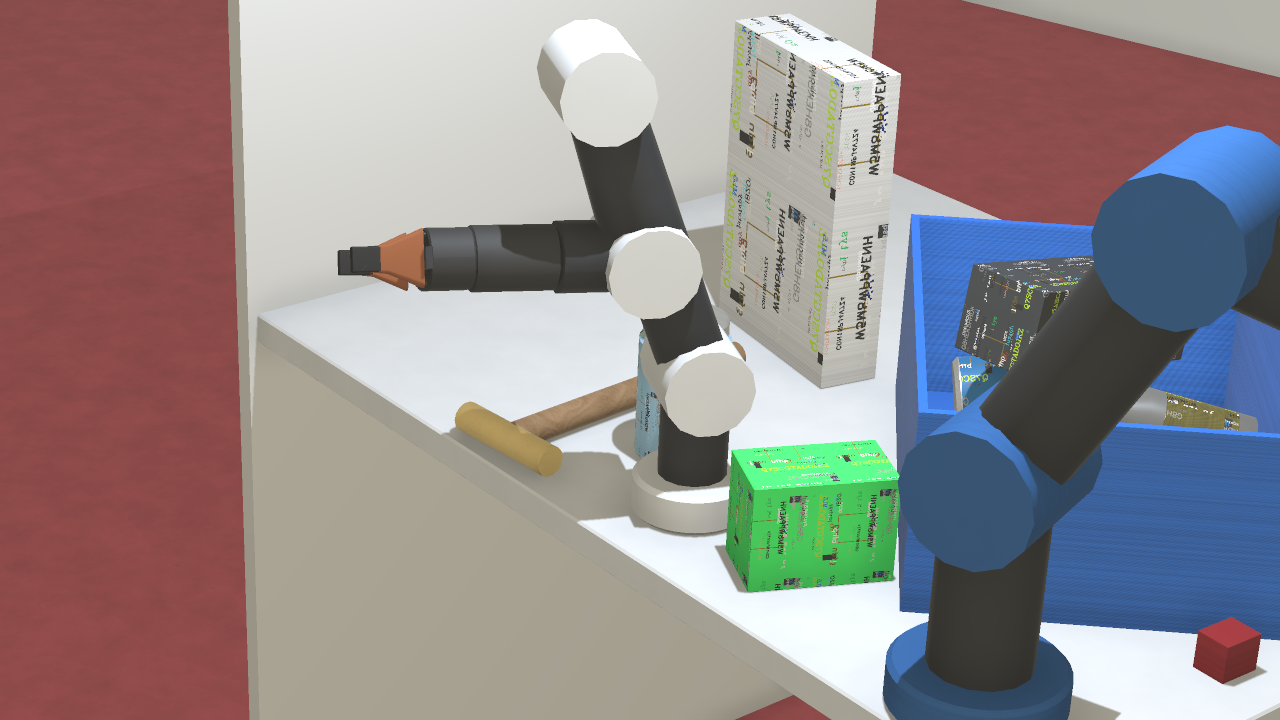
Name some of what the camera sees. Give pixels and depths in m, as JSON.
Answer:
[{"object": "box", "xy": [808, 197], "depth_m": 2.259}, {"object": "block", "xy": [1227, 650], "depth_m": 1.855}]

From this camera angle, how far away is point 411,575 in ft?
8.68

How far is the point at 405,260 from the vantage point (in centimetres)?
188.9

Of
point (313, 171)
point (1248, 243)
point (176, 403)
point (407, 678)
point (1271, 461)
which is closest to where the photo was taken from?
point (1248, 243)

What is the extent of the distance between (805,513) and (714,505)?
4.34 inches

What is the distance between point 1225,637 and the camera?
73.50 inches

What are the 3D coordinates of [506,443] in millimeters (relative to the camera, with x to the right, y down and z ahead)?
(-112, 70, 2136)

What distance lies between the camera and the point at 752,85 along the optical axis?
2314mm

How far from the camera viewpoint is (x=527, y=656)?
2800 mm

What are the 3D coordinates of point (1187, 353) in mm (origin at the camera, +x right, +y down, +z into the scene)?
(487, -6, 2260)

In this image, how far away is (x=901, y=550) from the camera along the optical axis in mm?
1983

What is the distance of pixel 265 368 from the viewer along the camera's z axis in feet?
7.97

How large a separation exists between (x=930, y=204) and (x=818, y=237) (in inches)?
19.69

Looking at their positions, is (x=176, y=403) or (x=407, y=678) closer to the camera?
(x=407, y=678)

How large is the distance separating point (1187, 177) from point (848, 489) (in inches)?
19.04

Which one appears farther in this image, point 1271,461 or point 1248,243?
point 1271,461

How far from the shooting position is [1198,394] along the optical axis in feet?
7.47

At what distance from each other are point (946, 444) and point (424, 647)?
1.11 m
